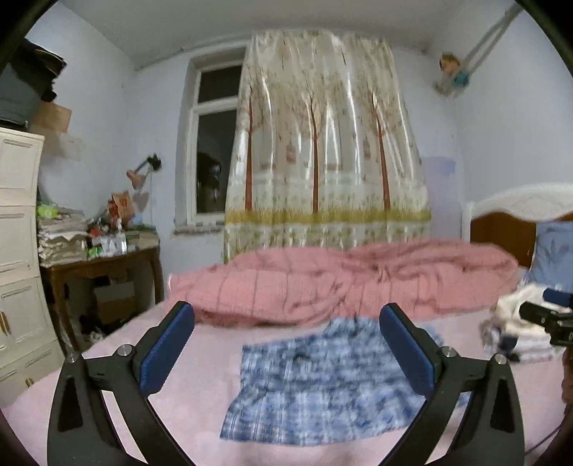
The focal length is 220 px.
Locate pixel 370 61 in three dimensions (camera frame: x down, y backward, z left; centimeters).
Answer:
(-143.8, -124.1, -68.7)

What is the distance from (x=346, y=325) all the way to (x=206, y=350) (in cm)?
44.2

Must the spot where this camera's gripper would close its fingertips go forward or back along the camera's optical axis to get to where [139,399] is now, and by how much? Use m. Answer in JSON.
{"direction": "back", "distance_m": 0.088}

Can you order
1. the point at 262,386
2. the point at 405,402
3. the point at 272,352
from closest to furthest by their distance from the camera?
the point at 405,402 → the point at 262,386 → the point at 272,352

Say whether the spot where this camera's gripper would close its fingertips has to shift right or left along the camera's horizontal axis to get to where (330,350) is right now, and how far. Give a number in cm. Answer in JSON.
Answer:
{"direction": "right", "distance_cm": 12.9}

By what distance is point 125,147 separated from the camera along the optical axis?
55.49 inches

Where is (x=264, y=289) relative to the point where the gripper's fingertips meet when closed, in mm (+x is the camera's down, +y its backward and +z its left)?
(132, -597, 67)

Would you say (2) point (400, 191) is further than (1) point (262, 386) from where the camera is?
Yes

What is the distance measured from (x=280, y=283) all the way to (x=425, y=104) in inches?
70.77

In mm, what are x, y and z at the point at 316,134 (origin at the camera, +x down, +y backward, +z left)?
(-704, -1354, -214)

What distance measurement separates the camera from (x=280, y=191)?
51.63 inches

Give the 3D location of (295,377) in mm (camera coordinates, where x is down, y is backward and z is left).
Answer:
(326, -448, -24)

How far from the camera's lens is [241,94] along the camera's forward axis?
1.28m

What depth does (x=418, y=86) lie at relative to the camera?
126.8cm

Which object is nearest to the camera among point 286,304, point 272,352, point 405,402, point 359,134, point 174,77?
point 405,402

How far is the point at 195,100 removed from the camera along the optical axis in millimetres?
1560

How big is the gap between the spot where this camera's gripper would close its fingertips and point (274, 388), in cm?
40.1

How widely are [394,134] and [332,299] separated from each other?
4.034 feet

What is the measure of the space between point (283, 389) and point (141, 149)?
1.88 meters

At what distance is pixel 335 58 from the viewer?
1.18 m

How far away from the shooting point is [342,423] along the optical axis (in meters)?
0.29

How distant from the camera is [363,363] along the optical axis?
1.586 ft

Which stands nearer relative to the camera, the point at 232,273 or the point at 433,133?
the point at 232,273

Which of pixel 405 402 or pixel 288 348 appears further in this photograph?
pixel 288 348

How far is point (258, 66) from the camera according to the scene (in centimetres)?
118.2

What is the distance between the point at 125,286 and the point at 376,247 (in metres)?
1.66

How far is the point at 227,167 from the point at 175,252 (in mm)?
753
